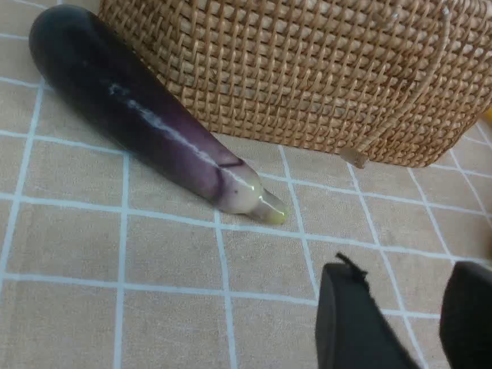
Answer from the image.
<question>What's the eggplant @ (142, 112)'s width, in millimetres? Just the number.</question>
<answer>37</answer>
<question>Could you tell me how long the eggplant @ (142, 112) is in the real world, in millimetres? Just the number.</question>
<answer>150</answer>
